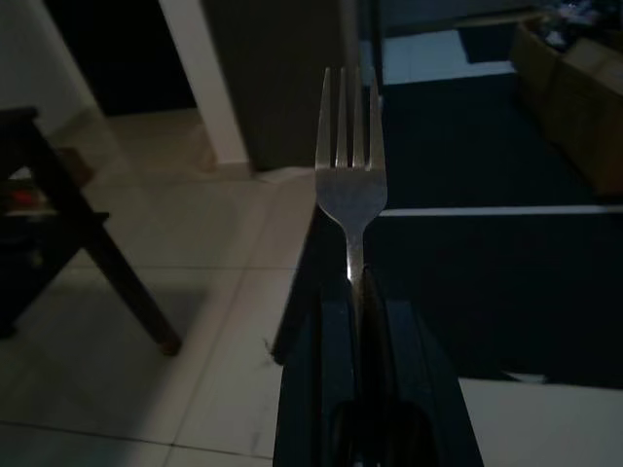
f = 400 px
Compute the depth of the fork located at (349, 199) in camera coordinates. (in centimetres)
12.4 cm

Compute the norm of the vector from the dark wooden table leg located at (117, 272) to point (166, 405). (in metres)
0.334 m

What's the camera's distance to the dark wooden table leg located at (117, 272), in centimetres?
83.7 cm

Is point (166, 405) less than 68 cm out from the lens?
no

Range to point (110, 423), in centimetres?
90.8 cm

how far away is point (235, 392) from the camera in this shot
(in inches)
35.7 in

